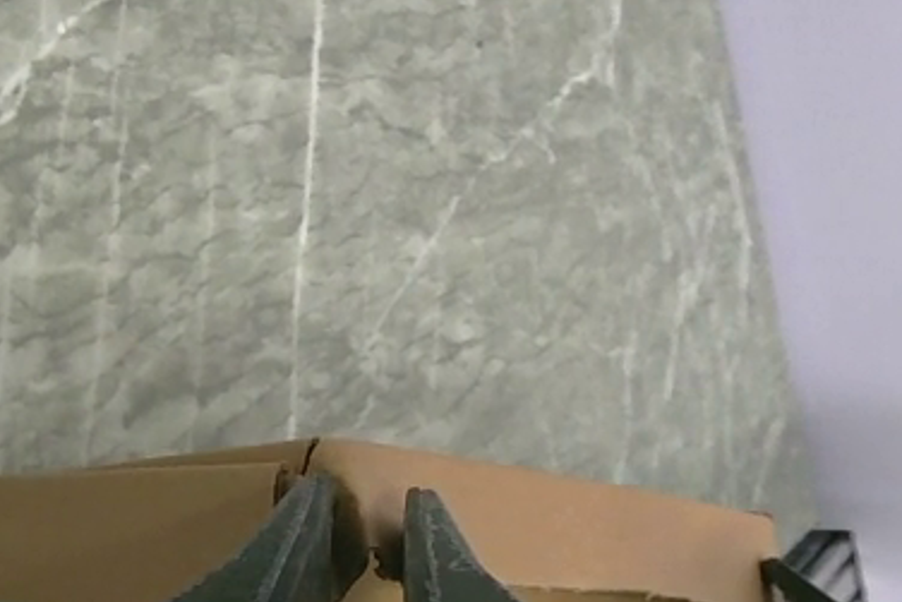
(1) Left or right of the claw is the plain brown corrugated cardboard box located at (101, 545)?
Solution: left
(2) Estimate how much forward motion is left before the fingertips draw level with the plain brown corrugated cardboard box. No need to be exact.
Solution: 2 cm
